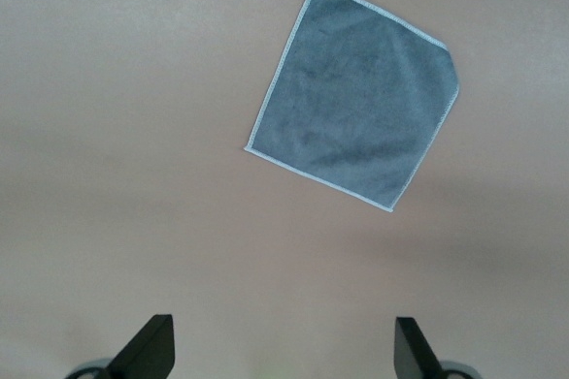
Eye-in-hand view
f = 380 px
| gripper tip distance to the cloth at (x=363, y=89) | 40.3 centimetres |
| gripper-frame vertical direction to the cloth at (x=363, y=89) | up |
